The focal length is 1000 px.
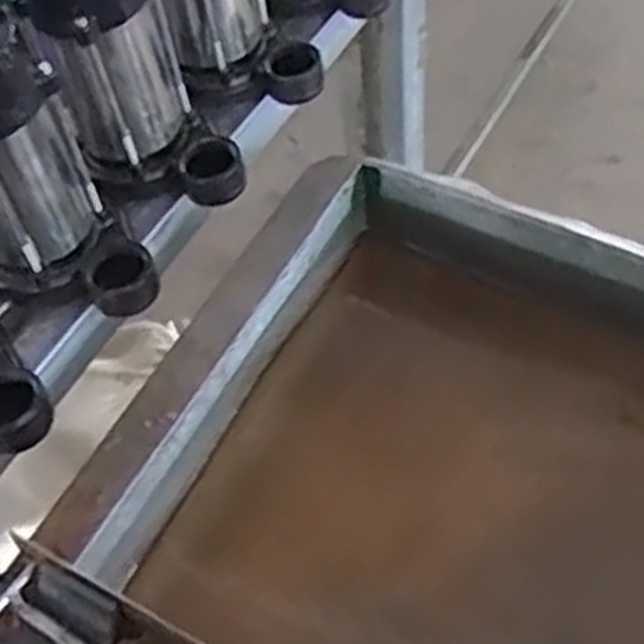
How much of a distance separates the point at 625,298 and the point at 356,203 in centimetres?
28.3

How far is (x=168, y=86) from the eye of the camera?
84.2 centimetres

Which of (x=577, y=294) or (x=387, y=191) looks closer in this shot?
(x=387, y=191)

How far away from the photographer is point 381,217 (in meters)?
0.93

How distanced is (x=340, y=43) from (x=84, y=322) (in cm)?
42.8

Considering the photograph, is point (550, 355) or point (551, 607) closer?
point (551, 607)

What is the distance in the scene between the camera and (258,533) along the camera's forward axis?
835 mm

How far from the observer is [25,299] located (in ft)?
2.68

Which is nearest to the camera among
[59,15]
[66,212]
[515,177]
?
[59,15]

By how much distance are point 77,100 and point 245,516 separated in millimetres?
365

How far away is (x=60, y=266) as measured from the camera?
0.79 meters

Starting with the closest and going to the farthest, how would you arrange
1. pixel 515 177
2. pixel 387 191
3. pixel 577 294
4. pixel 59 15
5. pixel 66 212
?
pixel 59 15, pixel 66 212, pixel 387 191, pixel 577 294, pixel 515 177

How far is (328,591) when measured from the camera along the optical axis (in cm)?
83.7

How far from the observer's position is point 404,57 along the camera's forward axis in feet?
4.09

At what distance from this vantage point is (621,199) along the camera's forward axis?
6.565 feet

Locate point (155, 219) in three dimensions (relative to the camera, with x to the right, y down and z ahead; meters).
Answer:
(-0.146, -0.090, 0.862)

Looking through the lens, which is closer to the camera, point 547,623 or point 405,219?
point 547,623

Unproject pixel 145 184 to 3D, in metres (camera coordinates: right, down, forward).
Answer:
(-0.152, -0.118, 0.845)

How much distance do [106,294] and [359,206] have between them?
26.2 cm

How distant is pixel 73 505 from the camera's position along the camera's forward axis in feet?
2.32

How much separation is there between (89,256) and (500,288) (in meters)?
0.41

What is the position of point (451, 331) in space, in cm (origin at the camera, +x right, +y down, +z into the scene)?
(12.7, 0.9, 99.9)

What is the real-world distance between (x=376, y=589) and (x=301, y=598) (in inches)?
2.70
